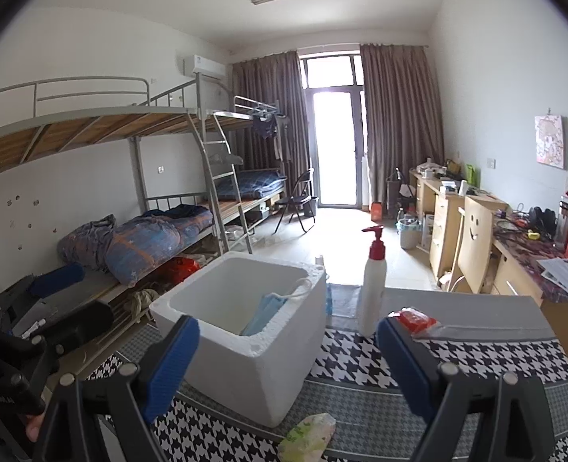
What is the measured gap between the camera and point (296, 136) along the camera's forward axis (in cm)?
368.1

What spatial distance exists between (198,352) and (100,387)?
204mm

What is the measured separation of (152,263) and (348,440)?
1.385 metres

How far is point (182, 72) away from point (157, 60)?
48.7 cm

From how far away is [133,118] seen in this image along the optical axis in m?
1.403

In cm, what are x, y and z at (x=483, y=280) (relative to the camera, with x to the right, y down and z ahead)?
(91.1, 20.4, 82.3)

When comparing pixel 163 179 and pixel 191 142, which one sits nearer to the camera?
pixel 163 179

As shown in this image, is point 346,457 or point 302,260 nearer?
point 346,457

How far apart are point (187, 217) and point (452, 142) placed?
327.2 centimetres

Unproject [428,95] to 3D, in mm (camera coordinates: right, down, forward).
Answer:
(2132, -2081, 2785)

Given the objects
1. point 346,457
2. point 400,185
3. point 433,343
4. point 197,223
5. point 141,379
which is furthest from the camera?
point 400,185

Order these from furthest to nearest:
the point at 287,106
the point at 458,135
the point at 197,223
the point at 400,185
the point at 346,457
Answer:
the point at 287,106 → the point at 400,185 → the point at 458,135 → the point at 197,223 → the point at 346,457

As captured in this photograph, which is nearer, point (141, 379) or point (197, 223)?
point (141, 379)

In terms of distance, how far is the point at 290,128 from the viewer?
12.005ft

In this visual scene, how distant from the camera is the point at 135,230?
52.23 inches

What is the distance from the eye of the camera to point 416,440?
0.189 metres

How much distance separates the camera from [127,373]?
62 millimetres

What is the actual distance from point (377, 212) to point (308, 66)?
2.681m

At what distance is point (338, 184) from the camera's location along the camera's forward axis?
3925 mm

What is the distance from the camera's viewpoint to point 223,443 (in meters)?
0.221

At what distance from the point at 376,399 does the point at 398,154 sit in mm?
3664

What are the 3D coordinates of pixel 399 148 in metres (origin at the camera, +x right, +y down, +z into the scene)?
(1.708, -1.266, 3.241)

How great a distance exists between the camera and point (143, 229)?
4.446 ft
